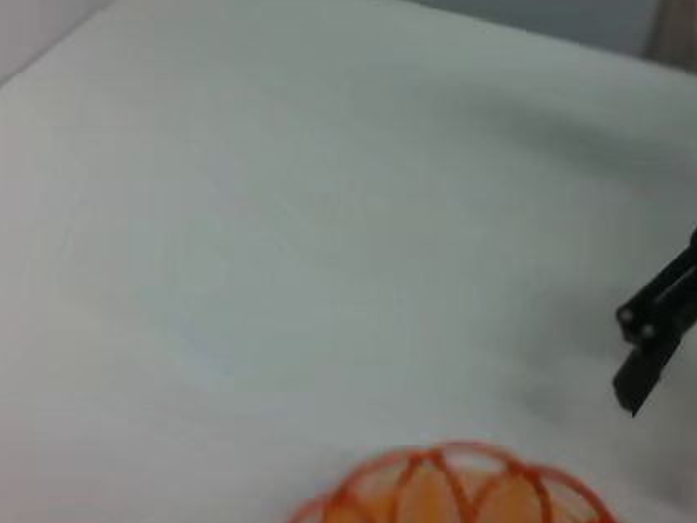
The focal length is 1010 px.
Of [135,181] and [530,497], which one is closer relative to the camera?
[530,497]

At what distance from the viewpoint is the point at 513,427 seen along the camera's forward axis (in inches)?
16.49

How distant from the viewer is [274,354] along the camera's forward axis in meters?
0.430

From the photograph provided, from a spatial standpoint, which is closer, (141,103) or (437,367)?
(437,367)

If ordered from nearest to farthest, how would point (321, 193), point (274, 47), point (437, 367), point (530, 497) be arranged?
point (530, 497) < point (437, 367) < point (321, 193) < point (274, 47)

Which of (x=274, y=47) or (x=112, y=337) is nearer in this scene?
(x=112, y=337)

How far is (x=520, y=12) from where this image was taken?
0.760 meters

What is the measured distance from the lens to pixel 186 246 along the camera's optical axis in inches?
18.81

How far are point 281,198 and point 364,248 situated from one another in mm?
55

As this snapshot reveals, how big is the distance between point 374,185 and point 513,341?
5.04 inches

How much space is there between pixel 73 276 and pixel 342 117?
208 mm

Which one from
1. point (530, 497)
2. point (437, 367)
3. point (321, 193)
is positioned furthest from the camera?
point (321, 193)

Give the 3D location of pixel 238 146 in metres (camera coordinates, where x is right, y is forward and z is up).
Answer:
(-0.061, 0.553, 0.063)

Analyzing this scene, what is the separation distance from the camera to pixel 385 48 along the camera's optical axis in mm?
670

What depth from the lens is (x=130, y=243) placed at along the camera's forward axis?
0.474m

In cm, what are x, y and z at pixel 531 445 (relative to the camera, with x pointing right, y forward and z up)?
(7.4, 41.2, -7.4)

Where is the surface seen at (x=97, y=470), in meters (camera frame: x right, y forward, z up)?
(-0.092, 0.368, -0.077)

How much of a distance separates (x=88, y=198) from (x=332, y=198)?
12.4cm

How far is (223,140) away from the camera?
556 mm

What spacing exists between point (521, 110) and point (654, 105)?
0.305 feet

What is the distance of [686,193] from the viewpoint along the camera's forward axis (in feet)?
1.908

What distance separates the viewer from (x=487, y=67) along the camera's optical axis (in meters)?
0.668

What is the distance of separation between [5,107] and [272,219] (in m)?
0.169
